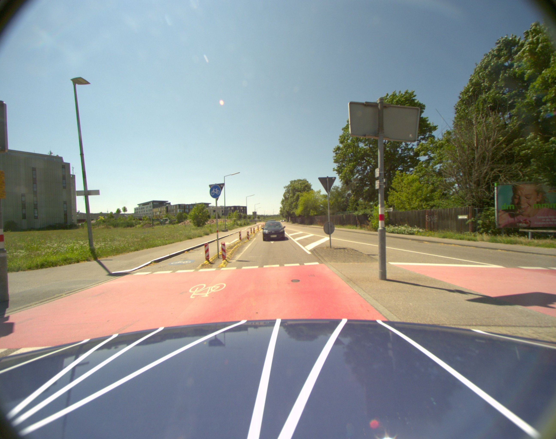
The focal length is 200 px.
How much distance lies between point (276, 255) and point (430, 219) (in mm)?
13381

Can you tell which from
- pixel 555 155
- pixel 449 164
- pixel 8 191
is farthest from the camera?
pixel 8 191

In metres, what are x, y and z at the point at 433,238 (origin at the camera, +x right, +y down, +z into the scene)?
(10.83, 1.18, 13.70)

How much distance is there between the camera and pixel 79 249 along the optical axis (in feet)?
34.1

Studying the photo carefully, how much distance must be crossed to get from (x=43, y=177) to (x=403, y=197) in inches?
4005

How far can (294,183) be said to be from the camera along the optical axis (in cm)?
6263

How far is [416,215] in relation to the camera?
16296mm

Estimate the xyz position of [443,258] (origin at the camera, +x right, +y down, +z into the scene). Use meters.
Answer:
(6.34, 1.42, 7.53)

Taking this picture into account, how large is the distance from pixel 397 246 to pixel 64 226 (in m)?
95.6

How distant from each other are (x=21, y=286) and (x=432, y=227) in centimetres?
2127

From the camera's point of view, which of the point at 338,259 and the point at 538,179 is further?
the point at 538,179

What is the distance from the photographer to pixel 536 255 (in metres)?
7.66

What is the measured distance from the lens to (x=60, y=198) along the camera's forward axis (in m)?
67.4

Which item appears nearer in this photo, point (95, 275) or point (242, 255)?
point (95, 275)

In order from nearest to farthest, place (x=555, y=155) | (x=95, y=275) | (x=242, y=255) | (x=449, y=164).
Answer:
(x=95, y=275)
(x=242, y=255)
(x=555, y=155)
(x=449, y=164)

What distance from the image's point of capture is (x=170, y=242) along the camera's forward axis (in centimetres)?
1415

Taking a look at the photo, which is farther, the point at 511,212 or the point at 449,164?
the point at 449,164

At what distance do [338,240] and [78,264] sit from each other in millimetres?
14201

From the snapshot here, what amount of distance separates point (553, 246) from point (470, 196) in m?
5.60

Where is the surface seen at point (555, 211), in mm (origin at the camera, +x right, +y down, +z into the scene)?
(15922, -615, 11255)

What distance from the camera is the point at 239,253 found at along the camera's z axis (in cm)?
1030

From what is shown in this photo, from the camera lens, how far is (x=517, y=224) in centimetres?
1146

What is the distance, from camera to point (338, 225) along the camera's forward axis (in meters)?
30.7
